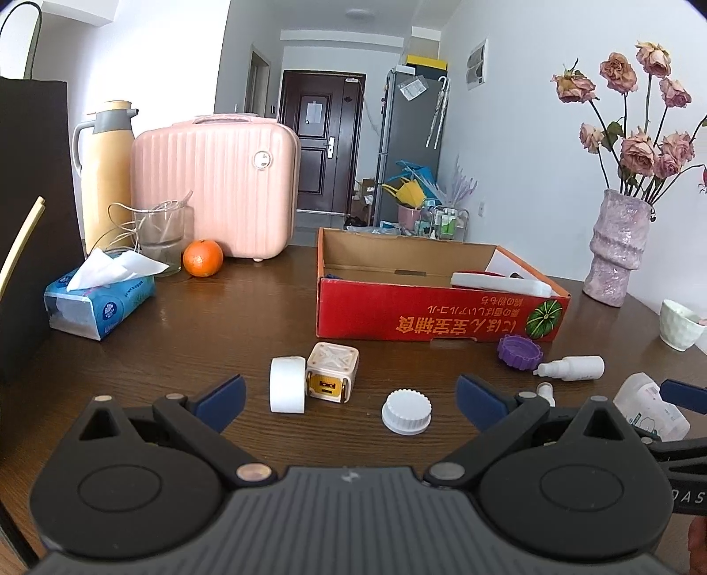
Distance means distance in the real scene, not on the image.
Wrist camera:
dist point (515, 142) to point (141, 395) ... 1.78 meters.
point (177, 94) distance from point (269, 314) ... 2.80 meters.
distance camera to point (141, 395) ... 0.24 meters.
